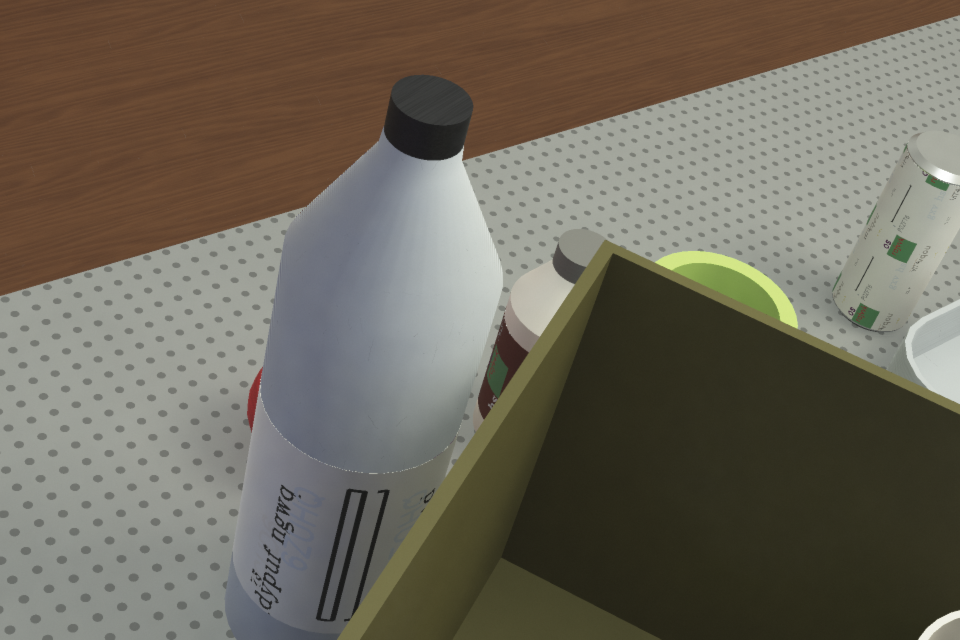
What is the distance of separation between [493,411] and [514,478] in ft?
0.413

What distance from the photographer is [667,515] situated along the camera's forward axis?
71.7 centimetres

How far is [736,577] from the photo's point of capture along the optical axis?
2.368 feet

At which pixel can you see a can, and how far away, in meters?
(903, 235), 0.937 meters

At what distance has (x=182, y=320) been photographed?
34.06 inches

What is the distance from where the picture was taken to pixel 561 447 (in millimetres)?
721

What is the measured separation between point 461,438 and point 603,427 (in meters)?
0.160

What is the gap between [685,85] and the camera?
2.531 metres

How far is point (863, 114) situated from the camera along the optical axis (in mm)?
1189

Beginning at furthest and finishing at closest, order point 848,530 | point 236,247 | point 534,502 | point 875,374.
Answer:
point 236,247 → point 534,502 → point 848,530 → point 875,374

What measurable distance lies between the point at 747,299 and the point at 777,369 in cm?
30.2

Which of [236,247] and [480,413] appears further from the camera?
[236,247]

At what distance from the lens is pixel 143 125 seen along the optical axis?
2.144 meters

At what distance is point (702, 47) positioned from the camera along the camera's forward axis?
8.636ft

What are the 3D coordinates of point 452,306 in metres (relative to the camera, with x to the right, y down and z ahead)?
(-0.010, -0.005, 0.561)

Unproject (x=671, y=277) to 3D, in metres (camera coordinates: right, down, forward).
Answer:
(0.082, -0.018, 0.637)

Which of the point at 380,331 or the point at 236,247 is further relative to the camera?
the point at 236,247

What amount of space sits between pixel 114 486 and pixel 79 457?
2.6cm
